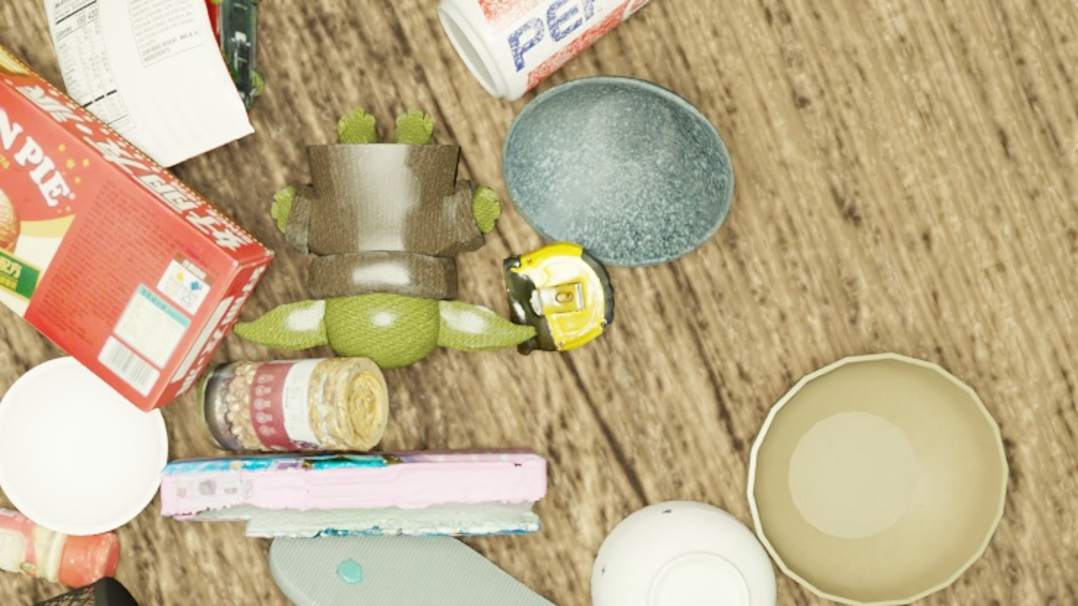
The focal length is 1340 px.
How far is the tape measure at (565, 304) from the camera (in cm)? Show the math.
Edges: (559, 242), (559, 351)
Real size ≈ 6.7 cm
Size in the image = 351 - 242 = 109 px
Distance = focal length * real size / size in the image = 1340 * 6.7 / 109 = 82.4 cm
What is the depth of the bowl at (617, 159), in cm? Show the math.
Edges: (504, 171), (733, 171)
Real size ≈ 13.7 cm
Size in the image = 733 - 504 = 229 px
Distance = focal length * real size / size in the image = 1340 * 13.7 / 229 = 80.2 cm
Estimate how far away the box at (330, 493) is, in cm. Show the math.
Edges: (159, 500), (547, 490)
Real size ≈ 23.8 cm
Size in the image = sqrt((547 - 159)^2 + (500 - 490)^2) = 388 px
Distance = focal length * real size / size in the image = 1340 * 23.8 / 388 = 82.2 cm
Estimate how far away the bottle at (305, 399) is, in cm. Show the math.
Edges: (198, 404), (388, 402)
Real size ≈ 11.5 cm
Size in the image = sqrt((388 - 198)^2 + (404 - 402)^2) = 190 px
Distance = focal length * real size / size in the image = 1340 * 11.5 / 190 = 81.1 cm
